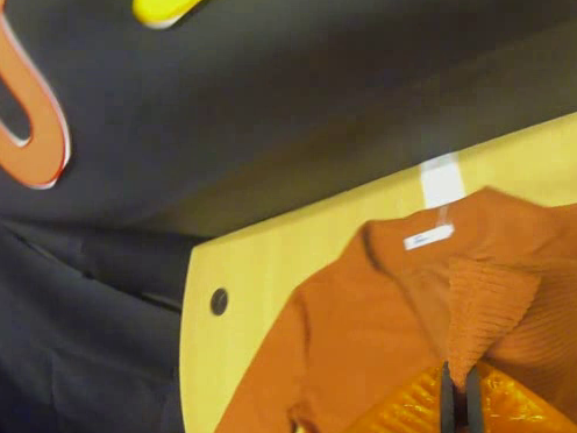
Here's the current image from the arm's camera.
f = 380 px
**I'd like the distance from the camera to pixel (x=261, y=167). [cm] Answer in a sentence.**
Pixel (x=261, y=167) lies at roughly 45.0 cm from the camera.

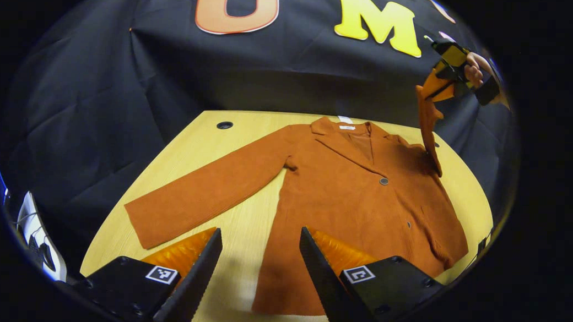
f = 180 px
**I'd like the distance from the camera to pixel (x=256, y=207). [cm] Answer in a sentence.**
Pixel (x=256, y=207) lies at roughly 26.7 cm from the camera.

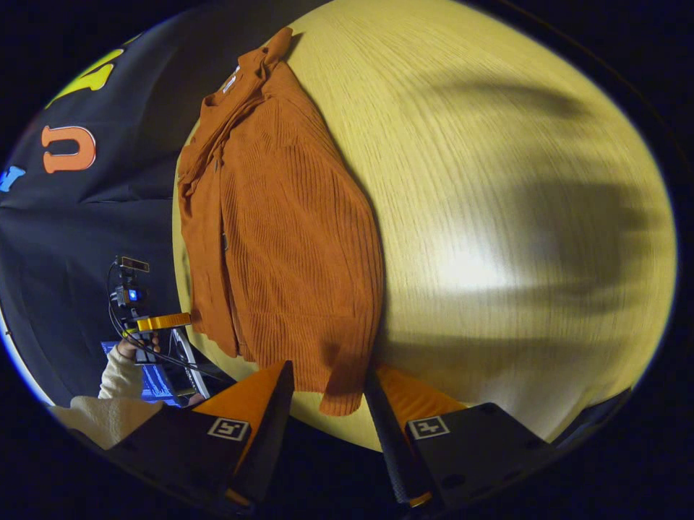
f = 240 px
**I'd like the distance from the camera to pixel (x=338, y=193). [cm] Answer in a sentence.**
Pixel (x=338, y=193) lies at roughly 14.2 cm from the camera.

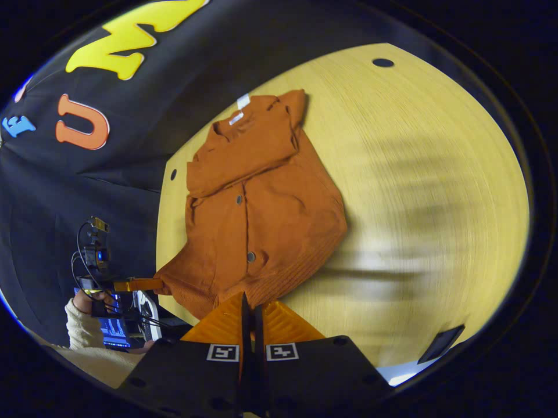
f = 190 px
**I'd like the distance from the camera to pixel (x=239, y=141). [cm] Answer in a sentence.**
Pixel (x=239, y=141) lies at roughly 41.2 cm from the camera.

